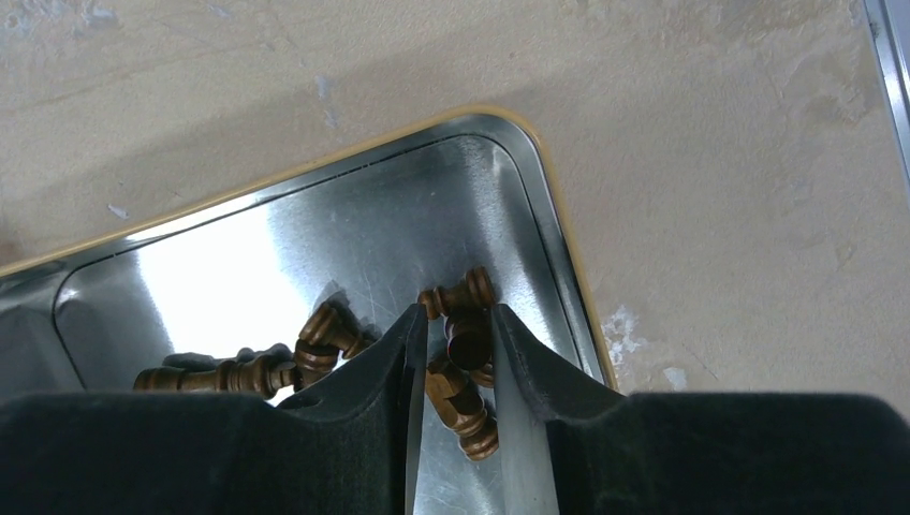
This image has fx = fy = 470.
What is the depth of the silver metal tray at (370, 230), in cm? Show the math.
Real size ~ 19.0 cm
Edge pixels: (52, 260), (566, 246)
Size in pixels = sqrt((566 - 52)**2 + (260 - 246)**2) = 514 px
Depth = focal length * real size / size in pixels = 470 * 19.0 / 514 = 17.4 cm
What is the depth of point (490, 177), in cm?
17.2
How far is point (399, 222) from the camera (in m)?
0.172
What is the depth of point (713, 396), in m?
0.034
